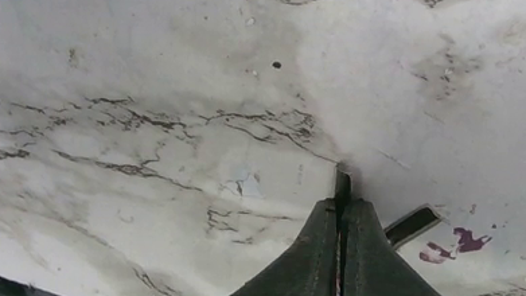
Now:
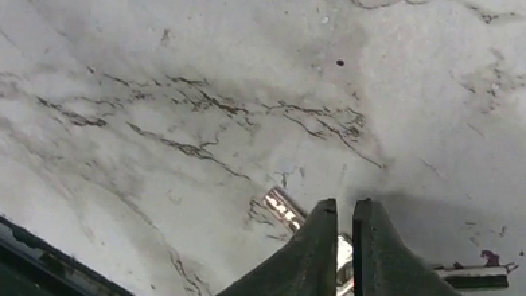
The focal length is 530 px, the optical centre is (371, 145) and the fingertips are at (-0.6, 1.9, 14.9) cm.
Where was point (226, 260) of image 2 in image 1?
[195, 269]
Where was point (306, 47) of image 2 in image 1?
[235, 53]
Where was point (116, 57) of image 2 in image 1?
[21, 84]
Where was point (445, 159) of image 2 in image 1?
[405, 149]
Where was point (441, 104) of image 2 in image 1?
[394, 95]
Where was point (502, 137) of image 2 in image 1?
[462, 121]
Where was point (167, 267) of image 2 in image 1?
[134, 282]
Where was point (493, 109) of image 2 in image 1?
[448, 95]
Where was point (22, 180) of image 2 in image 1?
out of view
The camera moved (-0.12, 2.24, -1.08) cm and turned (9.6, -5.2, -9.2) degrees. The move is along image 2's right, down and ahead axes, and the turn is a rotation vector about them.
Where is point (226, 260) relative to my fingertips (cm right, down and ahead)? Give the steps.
Same point in image 1: (195, 269)
Lens distortion: small
Corrected for the turn = (195, 269) rotated by (-9.6, 5.2, 9.2) degrees = (215, 335)
Disparity in y = 335 - 260 = 75 px
Pixels from centre = 335 - 145 = 190 px
Depth = (focal length * move down - pixels from centre * move ahead) / disparity = (530 * 2.24 - 190 * (-1.08)) / 75 = (1187.2 - (-205.2)) / 75 = 1392.4 / 75 = 18.6 cm
Right of the camera = (x - centre x) * depth / focal length = (226 - 371) * 18.6 / 530 = -5.1 cm
Down from the camera = (y - centre y) * depth / focal length = (260 - 145) * 18.6 / 530 = 4.0 cm
Offset = (right, down, depth) - fingertips = (-5.1, 4.0, 18.6) - (-0.6, 1.9, 14.9) = (-4.5, 2.1, 3.7) cm
Is that point where the fingertips would close? no
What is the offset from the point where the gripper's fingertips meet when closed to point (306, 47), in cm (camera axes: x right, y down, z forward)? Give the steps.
Same point in image 1: (235, 53)
Lens distortion: small
Corrected for the turn = (235, 53) rotated by (-9.6, 5.2, 9.2) degrees = (296, 127)
Disparity in y = 127 - 47 = 80 px
Pixels from centre = 127 - 145 = -18 px
Depth = (focal length * move down - pixels from centre * move ahead) / disparity = (530 * 2.24 - (-18) * (-1.08)) / 80 = (1187.2 - 19.44) / 80 = 1167.76 / 80 = 14.6 cm
Right of the camera = (x - centre x) * depth / focal length = (306 - 371) * 14.6 / 530 = -1.8 cm
Down from the camera = (y - centre y) * depth / focal length = (47 - 145) * 14.6 / 530 = -2.7 cm
Offset = (right, down, depth) - fingertips = (-1.8, -2.7, 14.6) - (-0.6, 1.9, 14.9) = (-1.2, -4.6, -0.3) cm
Is that point where the fingertips would close? no
